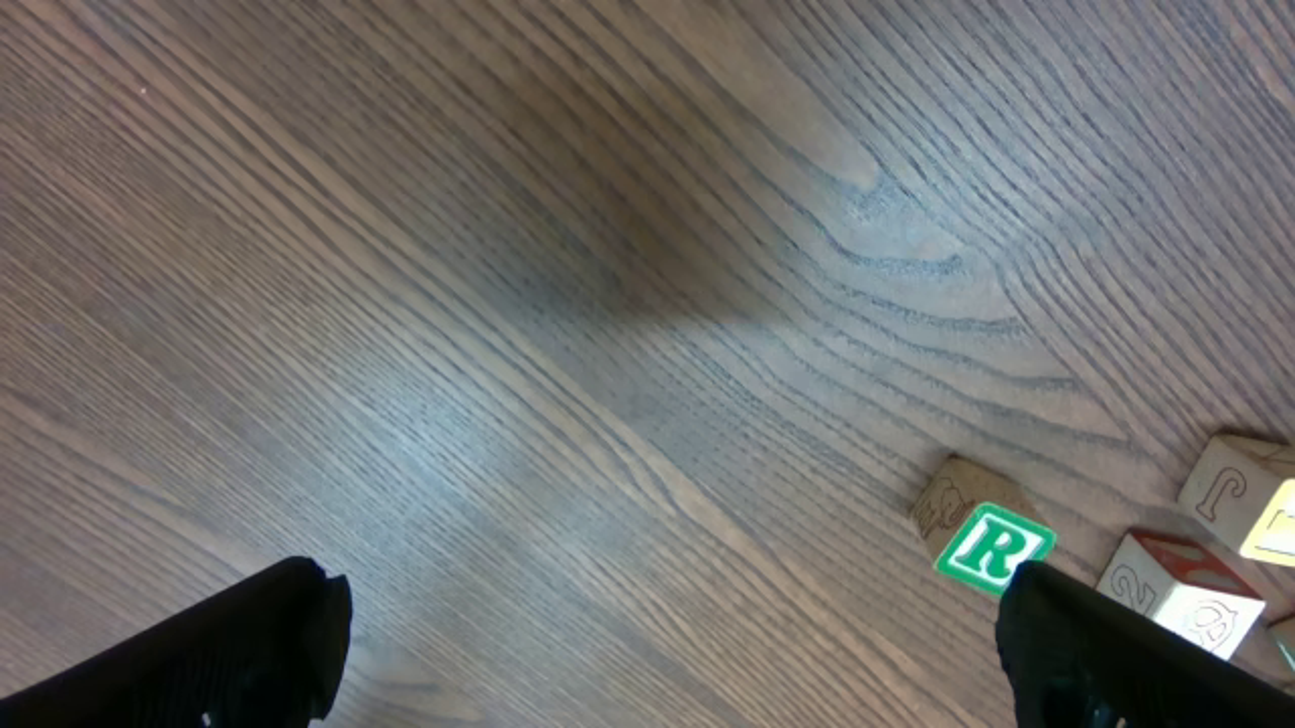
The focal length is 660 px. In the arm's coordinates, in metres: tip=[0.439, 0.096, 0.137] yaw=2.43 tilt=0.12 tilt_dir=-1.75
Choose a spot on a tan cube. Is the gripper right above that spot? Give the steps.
Tan cube: at (1239, 492)
Where the gripper would land: (672, 322)
Error right in the image: about 0.185 m
Error up in the image: about -0.045 m
Image right, in the arm's axes = (cos(yaw), sin(yaw)) = (cos(2.43), sin(2.43)) = (-0.757, 0.653)
Image up, in the arm's axes = (-sin(yaw), cos(yaw)) = (-0.653, -0.757)
Move = error right * image right + error up * image up = 0.185 * (-0.757, 0.653) + (-0.045) * (-0.653, -0.757) = (-0.111, 0.155) m
New position = tip + move = (0.439, 0.096) + (-0.111, 0.155) = (0.328, 0.251) m
Distance to move = sqrt((-0.111)^2 + 0.155^2) = 0.191 m
Lined up (within 0.02 m)? 0.191 >= 0.02, so no
